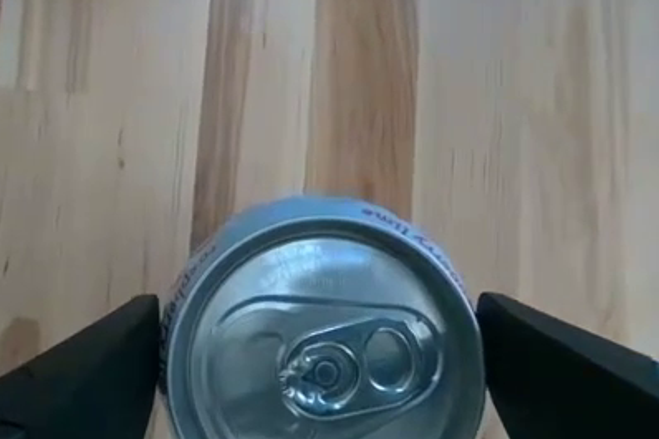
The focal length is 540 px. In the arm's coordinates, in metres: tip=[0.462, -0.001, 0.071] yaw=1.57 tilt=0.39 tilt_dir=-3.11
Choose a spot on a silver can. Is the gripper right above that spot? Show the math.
Silver can: at (320, 361)
Spot straight below the gripper: (327, 318)
Gap right in the image ~ -0.002 m
Gap up in the image ~ -0.005 m
Image right, in the arm's axes = (cos(yaw), sin(yaw)) = (cos(1.57), sin(1.57)) = (0.001, 1.000)
Image up, in the arm's axes = (-sin(yaw), cos(yaw)) = (-1.000, 0.001)
Move = gap right * image right + gap up * image up = -0.002 * (0.001, 1.000) + (-0.005) * (-1.000, 0.001) = (0.005, -0.002) m
Goal = tip + move = (0.462, -0.001) + (0.005, -0.002) = (0.467, -0.003) m
Length of the move = sqrt(0.005**2 + (-0.002)**2) = 0.005 m
Lined up (within 0.02 m)? 0.005 < 0.02, so yes
